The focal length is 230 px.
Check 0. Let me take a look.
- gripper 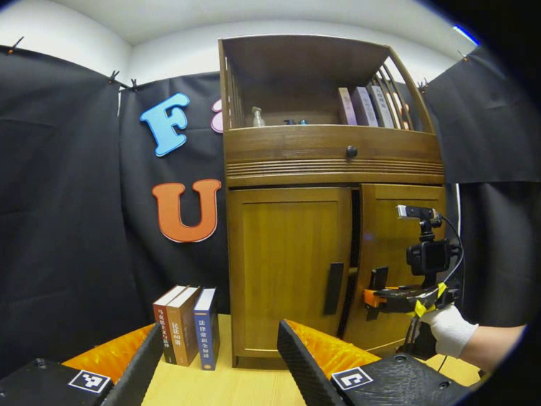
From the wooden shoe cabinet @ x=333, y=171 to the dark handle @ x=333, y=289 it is 28.6 centimeters.
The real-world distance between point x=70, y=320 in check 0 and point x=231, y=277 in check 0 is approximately 65.7 centimeters.
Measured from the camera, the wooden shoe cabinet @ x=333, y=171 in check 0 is 46.9 centimeters away.
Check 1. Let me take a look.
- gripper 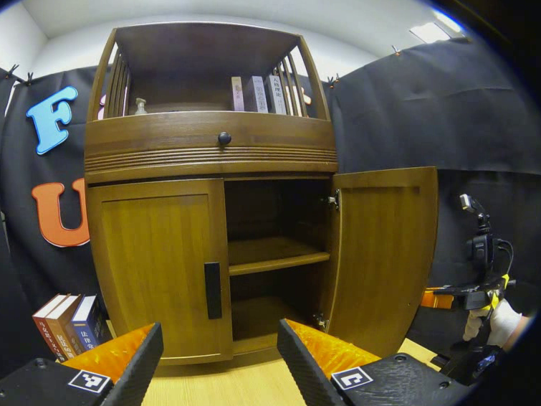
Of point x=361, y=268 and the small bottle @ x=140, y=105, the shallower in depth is point x=361, y=268.
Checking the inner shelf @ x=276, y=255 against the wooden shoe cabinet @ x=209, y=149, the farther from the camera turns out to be the inner shelf.
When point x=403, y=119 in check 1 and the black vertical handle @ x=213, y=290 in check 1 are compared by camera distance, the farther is point x=403, y=119 in check 1.
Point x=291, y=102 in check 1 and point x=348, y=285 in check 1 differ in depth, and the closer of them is point x=348, y=285 in check 1.
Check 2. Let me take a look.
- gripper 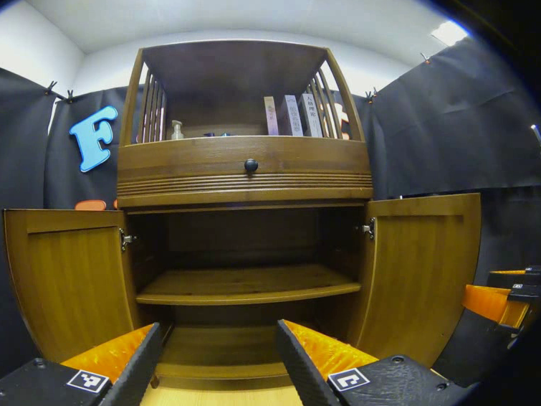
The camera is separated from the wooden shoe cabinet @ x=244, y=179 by 42.7 centimeters.
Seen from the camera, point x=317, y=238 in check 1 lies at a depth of 59.9 centimeters.
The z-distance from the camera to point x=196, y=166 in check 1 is 39.7 centimeters.
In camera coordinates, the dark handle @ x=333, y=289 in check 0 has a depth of 46.7 centimeters.
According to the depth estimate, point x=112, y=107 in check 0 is 80.2 centimeters from the camera.
